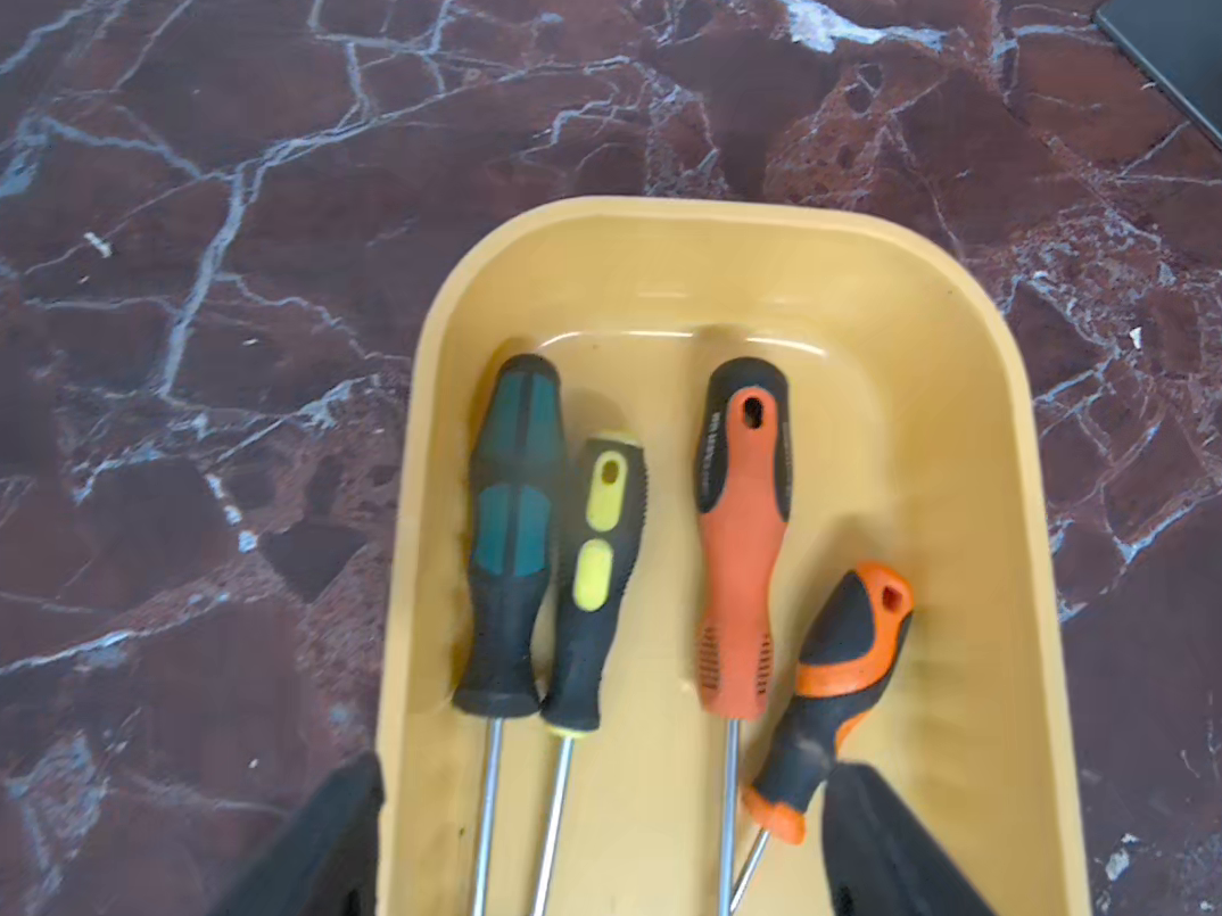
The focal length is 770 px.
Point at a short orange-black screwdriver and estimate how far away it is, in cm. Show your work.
Pixel: (835, 700)
Opposite edges: (730, 892), (891, 570)
Size in pixels = √((891 − 730)² + (892 − 570)²) = 360 px
Real size ≈ 10.2 cm
Distance = focal length × real size ÷ size in pixels = 770 × 10.2 ÷ 360 = 21.8 cm
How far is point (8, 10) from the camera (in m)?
0.288
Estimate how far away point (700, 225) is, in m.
0.216
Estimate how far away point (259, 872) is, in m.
0.075
